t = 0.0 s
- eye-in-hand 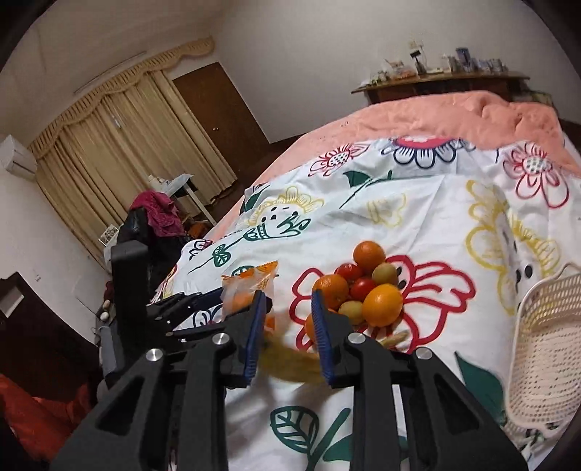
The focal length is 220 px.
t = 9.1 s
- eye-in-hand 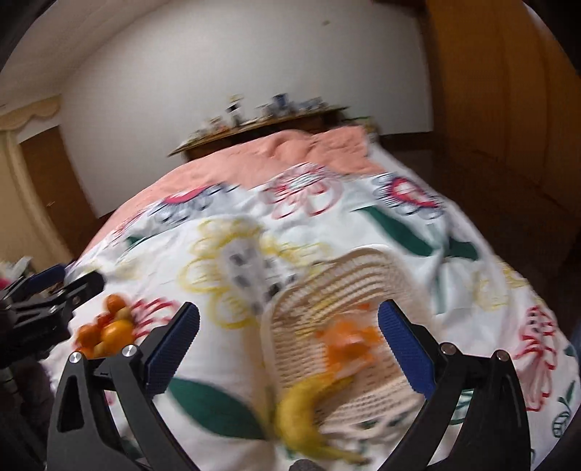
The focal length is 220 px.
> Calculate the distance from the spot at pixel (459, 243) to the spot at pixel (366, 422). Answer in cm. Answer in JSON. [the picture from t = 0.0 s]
{"estimate_cm": 22.3}
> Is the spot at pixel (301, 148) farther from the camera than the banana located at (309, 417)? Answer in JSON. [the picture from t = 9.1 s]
{"estimate": true}
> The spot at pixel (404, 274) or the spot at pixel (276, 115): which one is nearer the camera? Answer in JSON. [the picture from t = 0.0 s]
{"estimate": "spot at pixel (404, 274)"}
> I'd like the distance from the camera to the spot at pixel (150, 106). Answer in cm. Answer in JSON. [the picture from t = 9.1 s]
{"estimate_cm": 214.1}
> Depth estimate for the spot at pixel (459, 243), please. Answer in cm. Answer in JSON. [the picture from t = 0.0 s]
{"estimate_cm": 18.7}
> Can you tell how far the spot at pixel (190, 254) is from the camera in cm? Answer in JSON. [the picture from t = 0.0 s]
{"estimate_cm": 58.7}
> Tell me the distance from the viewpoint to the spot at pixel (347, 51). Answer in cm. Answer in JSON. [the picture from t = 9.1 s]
{"estimate_cm": 194.0}
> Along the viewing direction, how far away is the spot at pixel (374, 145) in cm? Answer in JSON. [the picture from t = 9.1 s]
{"estimate_cm": 109.5}
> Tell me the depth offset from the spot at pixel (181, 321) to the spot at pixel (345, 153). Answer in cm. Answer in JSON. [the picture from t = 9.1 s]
{"estimate_cm": 70.2}
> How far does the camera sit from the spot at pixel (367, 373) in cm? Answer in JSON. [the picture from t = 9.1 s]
{"estimate_cm": 20.1}
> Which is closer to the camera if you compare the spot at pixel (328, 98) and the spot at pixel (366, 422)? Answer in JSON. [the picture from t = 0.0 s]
{"estimate": "spot at pixel (366, 422)"}
